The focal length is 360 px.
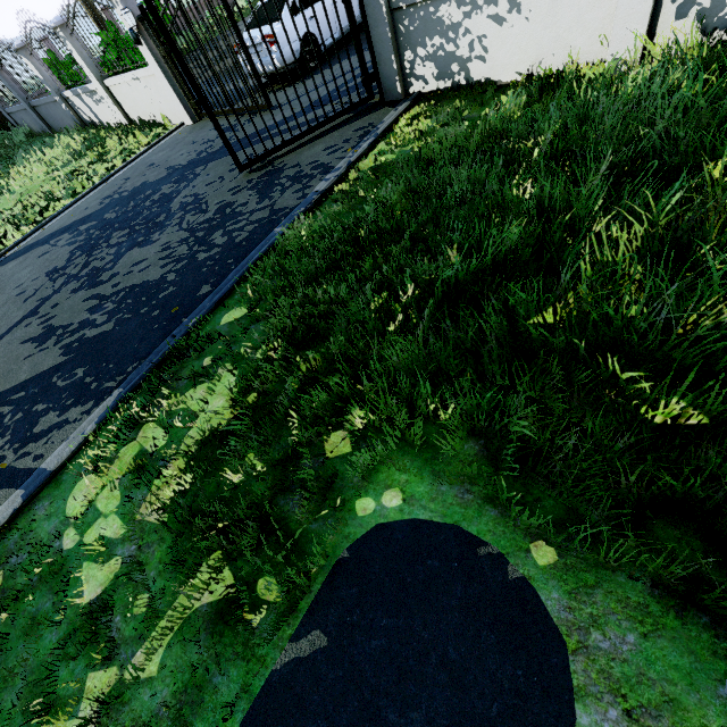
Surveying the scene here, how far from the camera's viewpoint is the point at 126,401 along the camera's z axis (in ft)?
11.9

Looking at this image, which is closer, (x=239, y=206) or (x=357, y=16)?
(x=239, y=206)

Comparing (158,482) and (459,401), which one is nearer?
(459,401)

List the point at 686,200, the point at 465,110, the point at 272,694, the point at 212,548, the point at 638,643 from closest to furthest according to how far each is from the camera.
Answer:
1. the point at 638,643
2. the point at 272,694
3. the point at 212,548
4. the point at 686,200
5. the point at 465,110

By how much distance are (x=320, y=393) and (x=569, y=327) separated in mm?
1793

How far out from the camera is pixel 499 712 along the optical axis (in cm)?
155

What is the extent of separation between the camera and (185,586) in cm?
227

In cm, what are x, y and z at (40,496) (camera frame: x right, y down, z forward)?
(-285, 118, 321)

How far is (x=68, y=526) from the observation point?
9.37 feet

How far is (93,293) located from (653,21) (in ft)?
25.5

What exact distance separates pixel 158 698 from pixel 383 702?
124 cm

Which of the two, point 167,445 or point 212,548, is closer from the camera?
point 212,548

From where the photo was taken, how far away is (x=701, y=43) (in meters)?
3.98

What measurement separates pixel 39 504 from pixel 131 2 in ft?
33.6

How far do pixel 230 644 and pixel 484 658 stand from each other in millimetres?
1347

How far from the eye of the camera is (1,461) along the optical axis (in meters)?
3.64

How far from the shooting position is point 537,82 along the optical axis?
15.1ft

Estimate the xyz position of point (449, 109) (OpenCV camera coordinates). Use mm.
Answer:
(1232, -3648, 5223)

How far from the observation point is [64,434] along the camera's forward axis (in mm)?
3627

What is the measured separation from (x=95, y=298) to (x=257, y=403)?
3.80m

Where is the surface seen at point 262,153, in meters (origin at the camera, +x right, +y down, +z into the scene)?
(-1.68, -3.50, 6.07)

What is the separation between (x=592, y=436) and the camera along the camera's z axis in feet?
6.96

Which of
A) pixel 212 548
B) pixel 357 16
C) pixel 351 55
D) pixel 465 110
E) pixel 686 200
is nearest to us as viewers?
pixel 212 548
